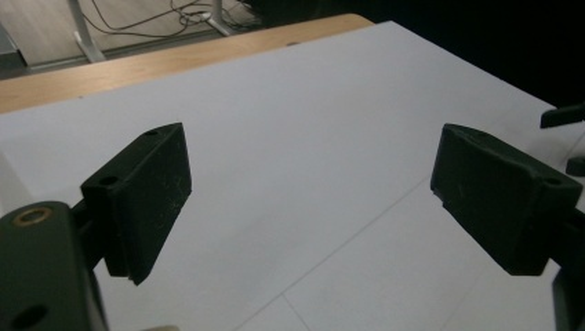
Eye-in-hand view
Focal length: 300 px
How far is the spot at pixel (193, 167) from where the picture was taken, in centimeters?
Approximately 29 cm.
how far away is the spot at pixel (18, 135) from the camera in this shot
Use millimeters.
Roughly 283 mm.
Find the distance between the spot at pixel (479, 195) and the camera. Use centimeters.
8 cm, roughly.
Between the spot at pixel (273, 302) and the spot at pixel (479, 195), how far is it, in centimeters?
I get 18 cm.
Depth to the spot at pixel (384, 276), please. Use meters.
The depth is 0.24 m.
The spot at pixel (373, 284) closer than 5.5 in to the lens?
no
